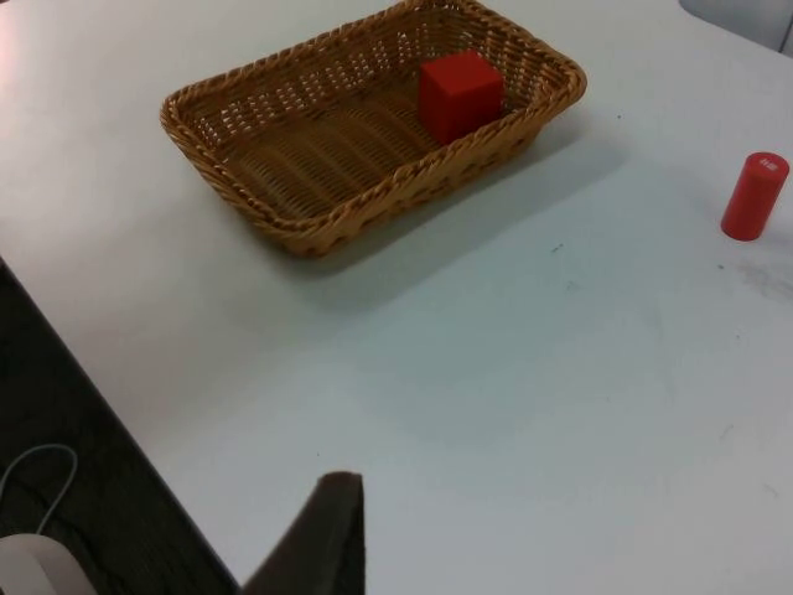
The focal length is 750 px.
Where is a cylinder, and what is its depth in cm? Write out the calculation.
Position in the image: (755, 196)
Endpoints: (735, 240), (773, 152)
Size in pixels = sqrt((773 - 735)^2 + (240 - 152)^2) = 96 px
Real size ≈ 6.6 cm
Depth = focal length * real size / size in pixels = 750 * 6.6 / 96 = 51.6 cm
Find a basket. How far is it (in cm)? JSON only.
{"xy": [309, 229], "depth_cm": 48.9}
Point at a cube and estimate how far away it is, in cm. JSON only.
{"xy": [460, 93], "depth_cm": 56.9}
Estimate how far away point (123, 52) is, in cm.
74.5
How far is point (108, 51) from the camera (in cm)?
74.6
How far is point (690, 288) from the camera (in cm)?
52.4
